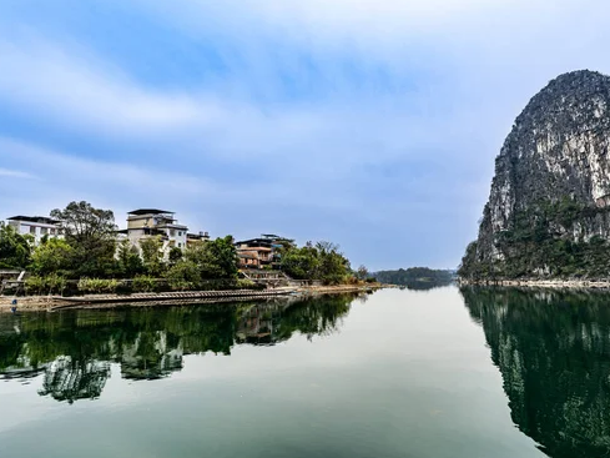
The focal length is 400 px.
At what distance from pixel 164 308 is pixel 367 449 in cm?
3947

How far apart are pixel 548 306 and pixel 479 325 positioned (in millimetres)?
19773

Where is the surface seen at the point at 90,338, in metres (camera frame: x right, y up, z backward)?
(-13.19, -6.78, -24.77)

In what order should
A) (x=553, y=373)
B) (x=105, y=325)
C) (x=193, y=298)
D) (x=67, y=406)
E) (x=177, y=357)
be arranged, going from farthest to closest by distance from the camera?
(x=193, y=298) → (x=105, y=325) → (x=177, y=357) → (x=553, y=373) → (x=67, y=406)

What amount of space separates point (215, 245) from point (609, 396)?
5600 centimetres

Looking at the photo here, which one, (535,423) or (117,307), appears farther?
(117,307)

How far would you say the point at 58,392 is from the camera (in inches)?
558

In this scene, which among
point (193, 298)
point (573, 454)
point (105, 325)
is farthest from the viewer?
point (193, 298)

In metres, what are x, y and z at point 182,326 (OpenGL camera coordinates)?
(-9.51, -7.61, -31.19)

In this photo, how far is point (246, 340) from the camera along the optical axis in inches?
1018

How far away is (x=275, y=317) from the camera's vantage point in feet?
126

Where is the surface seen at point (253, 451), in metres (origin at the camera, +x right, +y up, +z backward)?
(-1.17, -5.09, -9.05)

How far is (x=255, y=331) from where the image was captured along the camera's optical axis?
29.7m

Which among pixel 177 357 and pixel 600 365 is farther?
pixel 177 357

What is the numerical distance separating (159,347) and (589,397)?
66.7 ft

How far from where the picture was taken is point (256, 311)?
145 ft

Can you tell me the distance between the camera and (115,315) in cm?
3720

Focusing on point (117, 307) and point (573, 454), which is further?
point (117, 307)

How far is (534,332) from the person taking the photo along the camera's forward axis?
26.8m

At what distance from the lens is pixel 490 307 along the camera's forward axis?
47.0 m

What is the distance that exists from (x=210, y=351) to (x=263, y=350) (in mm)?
2932

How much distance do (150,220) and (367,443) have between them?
2627 inches

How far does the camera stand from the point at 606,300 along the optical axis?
50.8m
